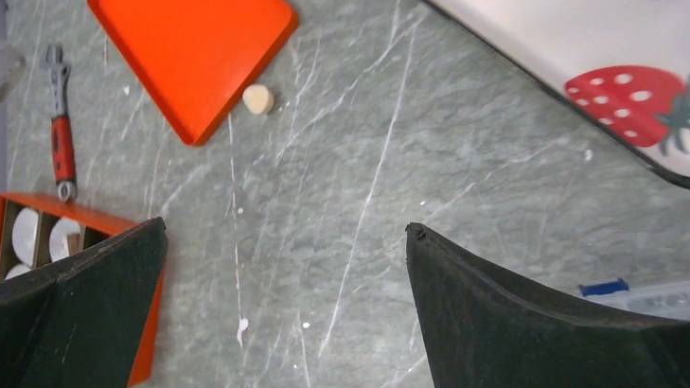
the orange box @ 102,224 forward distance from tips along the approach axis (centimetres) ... 20
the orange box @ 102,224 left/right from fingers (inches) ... 9 left
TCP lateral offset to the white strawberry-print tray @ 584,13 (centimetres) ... 22 right
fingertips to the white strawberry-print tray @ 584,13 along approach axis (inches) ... 8
